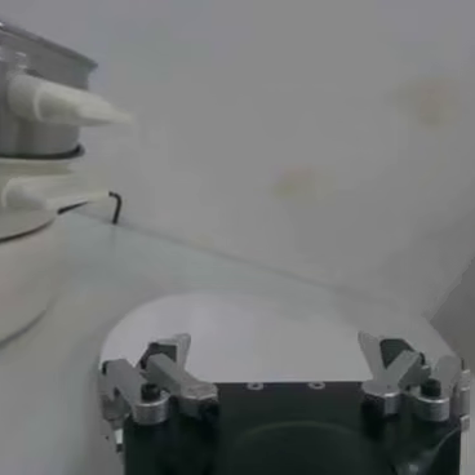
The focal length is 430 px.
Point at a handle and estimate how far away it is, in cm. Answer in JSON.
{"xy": [44, 101], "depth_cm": 24.6}
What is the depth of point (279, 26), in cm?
62.4
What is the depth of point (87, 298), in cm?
43.4
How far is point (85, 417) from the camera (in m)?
0.277
